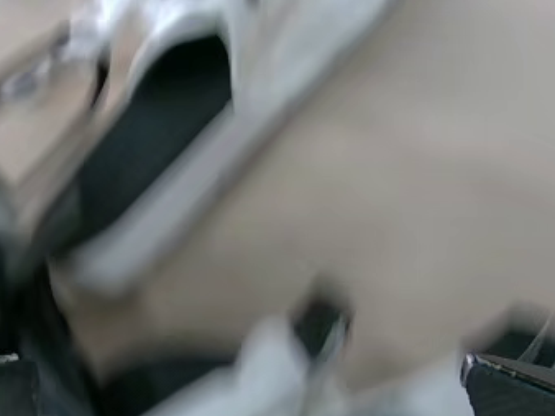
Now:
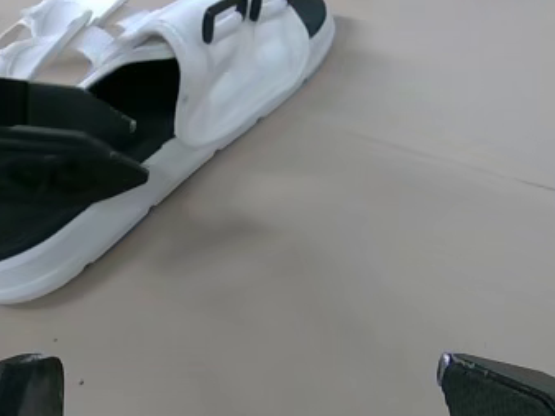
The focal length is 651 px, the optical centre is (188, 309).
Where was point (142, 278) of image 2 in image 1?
[217, 255]
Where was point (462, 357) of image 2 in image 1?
on the gripper
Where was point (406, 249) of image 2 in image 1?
[495, 204]
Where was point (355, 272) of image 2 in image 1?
[435, 236]
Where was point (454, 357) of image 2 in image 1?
on the gripper
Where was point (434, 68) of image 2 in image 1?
out of view
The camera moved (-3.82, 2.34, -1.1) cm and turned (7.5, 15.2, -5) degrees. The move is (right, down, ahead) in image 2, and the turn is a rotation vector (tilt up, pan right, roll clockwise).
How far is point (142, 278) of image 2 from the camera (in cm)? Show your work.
In image 1: (217, 255)
Lens distortion: small
Corrected for the turn = (217, 255) rotated by (-7.5, -15.2, 5) degrees = (43, 336)
Shift in x = 43 − 142 = -99 px
Pixels from centre = 43 − 188 = -145 px
Depth = (focal length × move right − pixels from centre × move ahead) / shift = (651 × (-3.82) − (-145) × (-1.1)) / (-99) = (-2486.82 − 159.5) / (-99) = -2646.32 / (-99) = 26.7 cm
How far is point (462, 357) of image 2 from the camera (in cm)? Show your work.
In image 1: it moves with the camera, so can't triangulate
Depth by eye ≈ 9.6 cm
